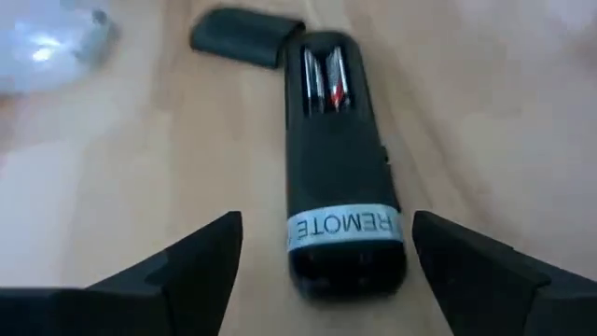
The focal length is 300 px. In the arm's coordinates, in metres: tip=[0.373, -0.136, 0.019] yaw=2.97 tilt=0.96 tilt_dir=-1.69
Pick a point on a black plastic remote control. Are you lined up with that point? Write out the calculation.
Black plastic remote control: pixel (342, 177)
Where the gripper would land if lowered straight down: (329, 224)
Error right in the image ≈ 0.006 m
Error up in the image ≈ 0.014 m
Image right, in the arm's axes = (cos(yaw), sin(yaw)) = (cos(2.97), sin(2.97)) = (-0.985, 0.171)
Image up, in the arm's axes = (-sin(yaw), cos(yaw)) = (-0.171, -0.985)
Move = error right * image right + error up * image up = 0.006 * (-0.985, 0.171) + 0.014 * (-0.171, -0.985) = (-0.008, -0.013) m
New position = tip + move = (0.373, -0.136) + (-0.008, -0.013) = (0.365, -0.149) m
Distance to move = sqrt((-0.008)^2 + (-0.013)^2) = 0.015 m
Lined up (within 0.02 m)? 0.015 < 0.02, so yes
